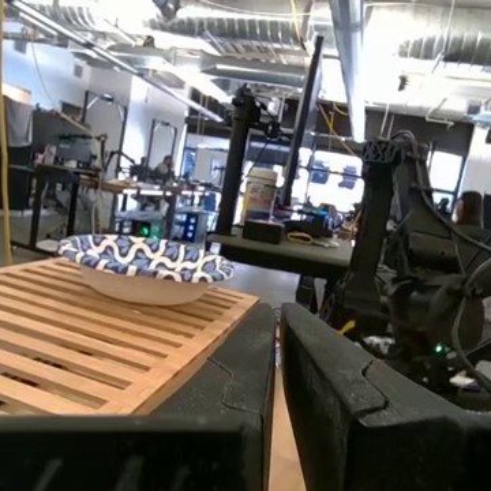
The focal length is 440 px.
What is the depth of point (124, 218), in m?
4.05
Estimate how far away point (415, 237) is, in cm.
56.3
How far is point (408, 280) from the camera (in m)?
0.53
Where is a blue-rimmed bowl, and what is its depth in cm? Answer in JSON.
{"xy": [173, 259], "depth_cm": 52.4}
